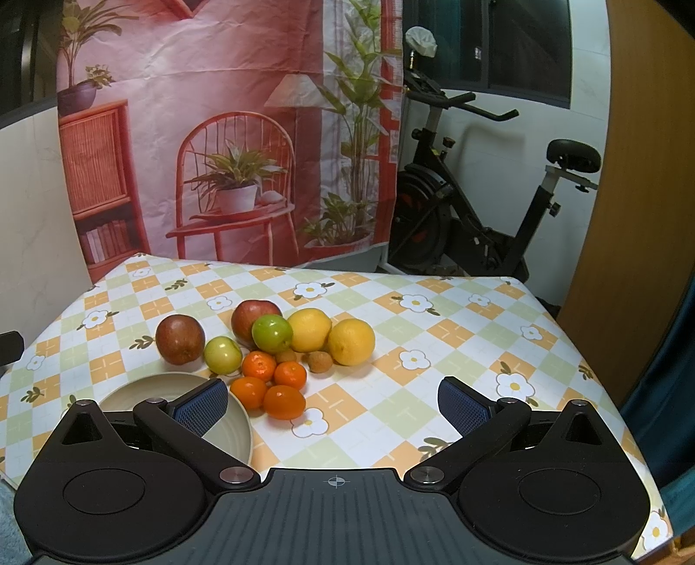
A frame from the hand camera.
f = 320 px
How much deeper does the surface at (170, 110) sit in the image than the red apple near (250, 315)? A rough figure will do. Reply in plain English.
The distance from the camera to the surface at (170, 110) minus the distance to the red apple near (250, 315) comes out to 250 mm.
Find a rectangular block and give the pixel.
The camera can't see the rectangular block from here.
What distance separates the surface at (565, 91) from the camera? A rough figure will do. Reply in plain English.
Relative to the camera, the surface at (565, 91) sits at a depth of 791 mm.
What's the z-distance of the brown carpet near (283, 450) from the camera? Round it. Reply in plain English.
I can't find the brown carpet in this picture.
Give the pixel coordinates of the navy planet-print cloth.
This photo doesn't show any navy planet-print cloth.
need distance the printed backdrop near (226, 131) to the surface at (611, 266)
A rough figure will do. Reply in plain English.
Measured point to point, the printed backdrop near (226, 131) and the surface at (611, 266) are 910 mm apart.
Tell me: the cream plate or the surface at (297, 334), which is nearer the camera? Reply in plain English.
Of the surface at (297, 334) and the cream plate, the one nearer the lens is the cream plate.
